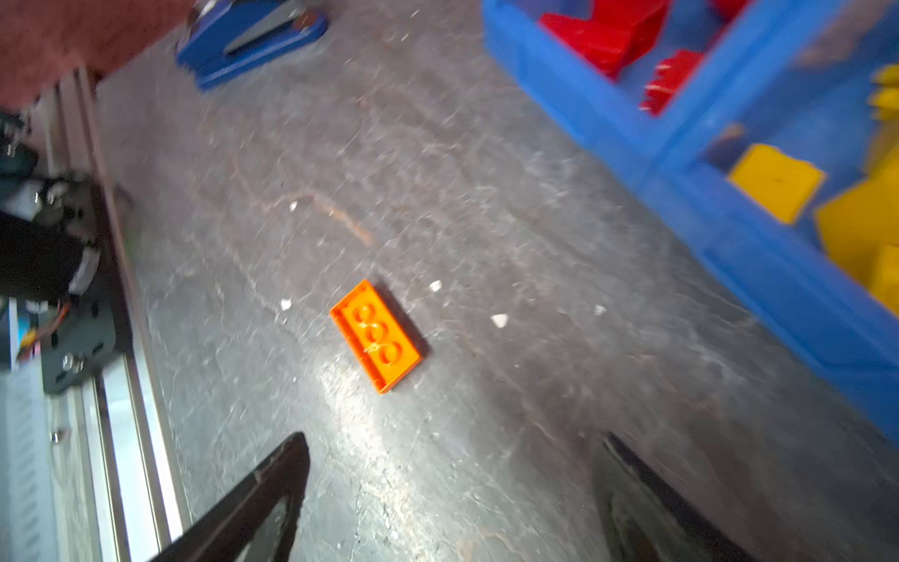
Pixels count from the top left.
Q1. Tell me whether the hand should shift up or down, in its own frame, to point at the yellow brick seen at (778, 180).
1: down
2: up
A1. 2

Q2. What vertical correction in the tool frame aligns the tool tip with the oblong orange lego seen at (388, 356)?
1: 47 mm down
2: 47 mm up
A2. 1

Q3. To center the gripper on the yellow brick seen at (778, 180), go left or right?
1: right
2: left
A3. 1

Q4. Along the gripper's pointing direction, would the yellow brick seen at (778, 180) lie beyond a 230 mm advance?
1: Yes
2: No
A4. 2

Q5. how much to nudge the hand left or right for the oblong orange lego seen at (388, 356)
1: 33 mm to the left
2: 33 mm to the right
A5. 1

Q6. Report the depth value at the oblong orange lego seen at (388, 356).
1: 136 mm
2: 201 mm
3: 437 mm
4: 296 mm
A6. 2

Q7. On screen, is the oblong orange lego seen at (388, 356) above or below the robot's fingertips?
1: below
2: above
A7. 2

